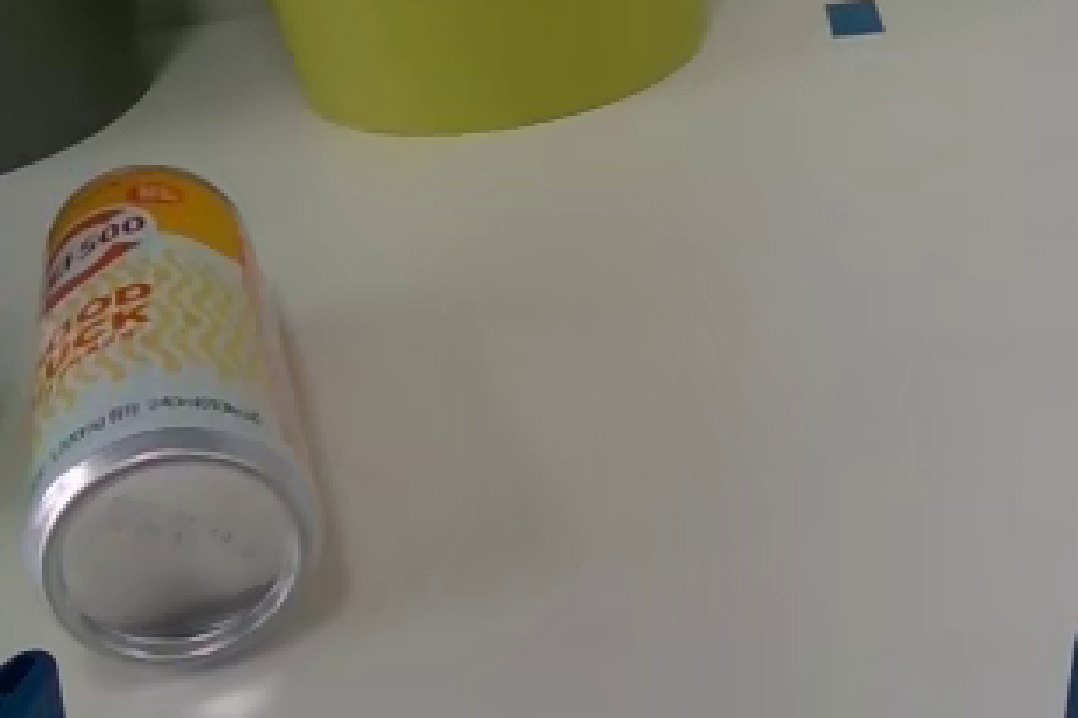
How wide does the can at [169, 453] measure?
0.049m.
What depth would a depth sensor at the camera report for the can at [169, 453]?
0.236m.
